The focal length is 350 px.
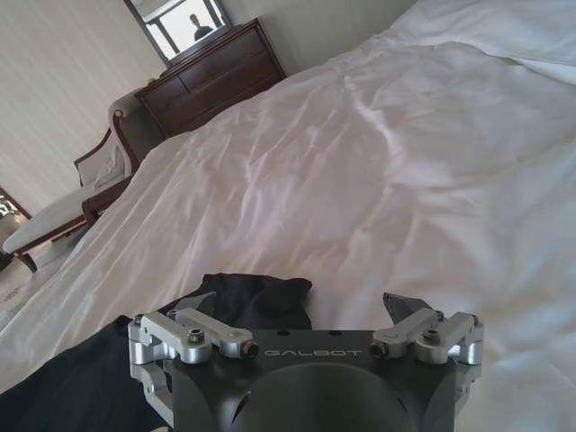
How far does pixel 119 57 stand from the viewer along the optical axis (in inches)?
120.05

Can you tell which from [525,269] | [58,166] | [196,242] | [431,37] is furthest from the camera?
[58,166]

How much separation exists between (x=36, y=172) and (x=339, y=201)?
4052 mm

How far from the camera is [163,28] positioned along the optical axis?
2909 millimetres

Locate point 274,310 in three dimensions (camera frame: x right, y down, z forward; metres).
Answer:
(-0.008, 0.086, 0.335)

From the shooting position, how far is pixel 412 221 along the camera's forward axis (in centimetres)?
39.2

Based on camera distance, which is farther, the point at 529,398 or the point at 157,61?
the point at 157,61

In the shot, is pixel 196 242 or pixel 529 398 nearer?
pixel 529 398

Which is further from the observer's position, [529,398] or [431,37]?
[431,37]

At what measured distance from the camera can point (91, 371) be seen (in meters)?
0.438

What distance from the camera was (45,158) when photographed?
349.3 centimetres

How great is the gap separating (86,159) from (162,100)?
1.161m

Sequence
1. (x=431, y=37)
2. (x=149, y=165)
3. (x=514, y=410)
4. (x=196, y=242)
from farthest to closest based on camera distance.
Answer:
1. (x=149, y=165)
2. (x=431, y=37)
3. (x=196, y=242)
4. (x=514, y=410)

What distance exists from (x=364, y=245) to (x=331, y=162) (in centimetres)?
22.1

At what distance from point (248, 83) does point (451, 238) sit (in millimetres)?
2695

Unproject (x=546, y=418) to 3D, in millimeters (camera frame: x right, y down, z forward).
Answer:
(150, 114, 199)

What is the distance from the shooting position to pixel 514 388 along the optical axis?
218mm

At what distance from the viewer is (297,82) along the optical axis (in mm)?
1274

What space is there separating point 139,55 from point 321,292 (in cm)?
333.9

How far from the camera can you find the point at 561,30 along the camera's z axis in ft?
1.542

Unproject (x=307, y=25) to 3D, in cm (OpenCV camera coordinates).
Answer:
(20.3, -165.3, 296.2)

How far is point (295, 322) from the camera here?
12.79 inches

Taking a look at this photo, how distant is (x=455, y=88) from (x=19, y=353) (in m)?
0.854
